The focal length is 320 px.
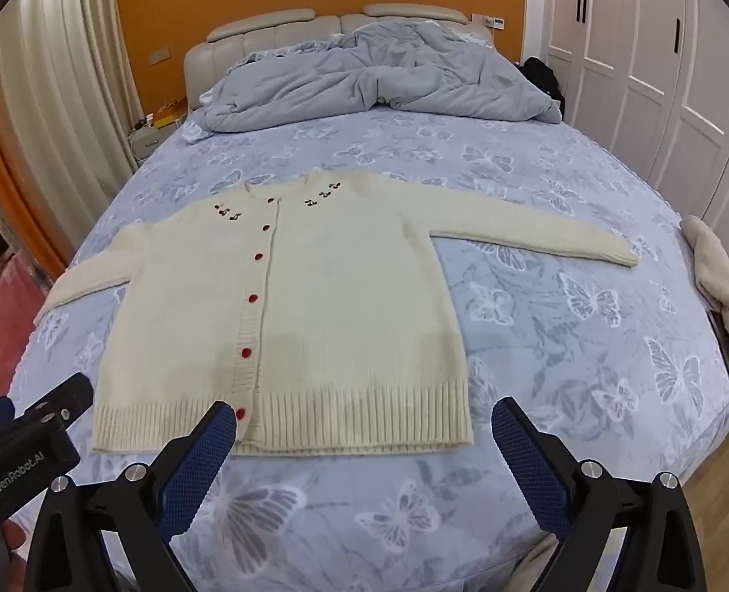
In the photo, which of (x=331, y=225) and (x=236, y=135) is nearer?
(x=331, y=225)

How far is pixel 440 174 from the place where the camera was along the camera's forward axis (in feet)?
2.09

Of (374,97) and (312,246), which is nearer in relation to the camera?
(312,246)

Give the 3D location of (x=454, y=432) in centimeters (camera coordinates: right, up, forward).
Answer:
(8.6, -13.0, 27.8)

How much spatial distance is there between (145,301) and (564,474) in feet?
1.77

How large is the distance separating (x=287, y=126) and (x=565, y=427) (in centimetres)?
105.7

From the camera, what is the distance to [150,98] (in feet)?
5.09

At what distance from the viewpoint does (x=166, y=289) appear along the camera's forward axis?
1.446 feet

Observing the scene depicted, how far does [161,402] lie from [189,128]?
1.05 metres

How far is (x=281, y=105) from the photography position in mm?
930

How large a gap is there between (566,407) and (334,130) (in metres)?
0.89

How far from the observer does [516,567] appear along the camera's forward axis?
18.9cm

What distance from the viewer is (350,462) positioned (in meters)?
0.28

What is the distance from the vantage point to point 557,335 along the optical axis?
355 mm

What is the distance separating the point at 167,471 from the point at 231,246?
0.49 meters

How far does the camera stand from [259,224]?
21.20 inches

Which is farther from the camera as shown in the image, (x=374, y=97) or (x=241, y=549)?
(x=374, y=97)

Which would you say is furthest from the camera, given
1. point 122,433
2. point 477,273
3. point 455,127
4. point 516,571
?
point 455,127

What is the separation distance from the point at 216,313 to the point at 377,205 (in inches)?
12.82

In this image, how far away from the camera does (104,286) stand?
1.511 ft

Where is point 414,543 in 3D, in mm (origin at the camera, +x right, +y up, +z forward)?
(45, -219, 219)

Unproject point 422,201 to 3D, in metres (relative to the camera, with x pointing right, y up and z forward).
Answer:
(0.106, 0.172, 0.559)

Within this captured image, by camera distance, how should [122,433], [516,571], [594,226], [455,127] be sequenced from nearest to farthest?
[516,571], [122,433], [594,226], [455,127]
